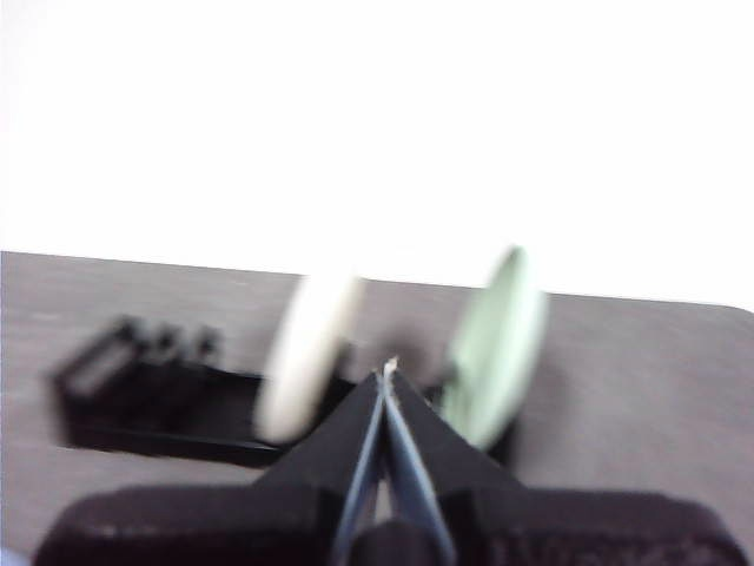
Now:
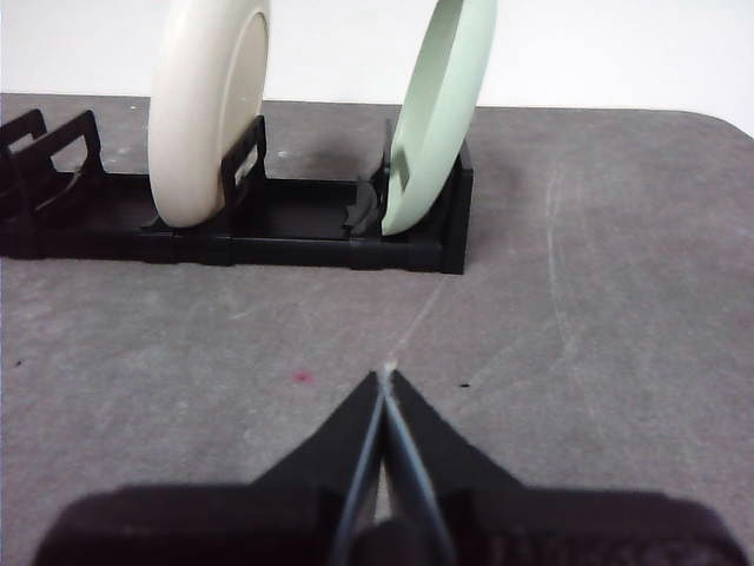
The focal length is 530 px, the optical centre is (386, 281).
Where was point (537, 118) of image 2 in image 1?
[587, 309]
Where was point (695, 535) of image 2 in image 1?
on the gripper
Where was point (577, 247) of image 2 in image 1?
[619, 476]
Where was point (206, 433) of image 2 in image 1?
out of view
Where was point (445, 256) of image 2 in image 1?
hidden
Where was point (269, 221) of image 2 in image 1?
hidden
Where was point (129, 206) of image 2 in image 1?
[231, 402]
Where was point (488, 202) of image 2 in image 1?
[538, 413]
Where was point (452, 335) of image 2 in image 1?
out of view
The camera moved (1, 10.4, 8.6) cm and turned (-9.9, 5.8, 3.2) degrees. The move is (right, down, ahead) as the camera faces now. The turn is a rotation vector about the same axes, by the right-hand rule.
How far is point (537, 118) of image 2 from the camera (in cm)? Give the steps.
In image 1: (587, 309)
Lens distortion: small
With the camera's turn undone = (587, 309) rotated by (9.9, -5.8, -3.2) degrees = (528, 208)
Shift in y = 208 - 118 = 90 px
Pixels from centre = 208 - 281 = -73 px
Depth = (focal length · move down - pixels from centre · move ahead) / shift = (530 · 10.4 - (-73) · 8.6) / 90 = (5512 - (-627.8)) / 90 = 6139.8 / 90 = 68.2 cm
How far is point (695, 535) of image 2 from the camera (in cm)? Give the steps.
In image 1: it moves with the camera, so can't triangulate
Depth ≈ 5.3 cm
